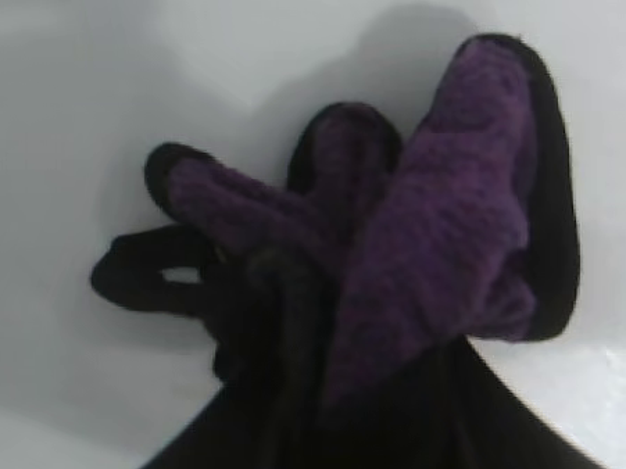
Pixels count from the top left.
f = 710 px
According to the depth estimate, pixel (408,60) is 14.3 cm from the camera.
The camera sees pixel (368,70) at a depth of 14.4 cm.
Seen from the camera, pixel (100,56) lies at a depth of 14.4 cm.
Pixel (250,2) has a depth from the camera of 14.3 cm.
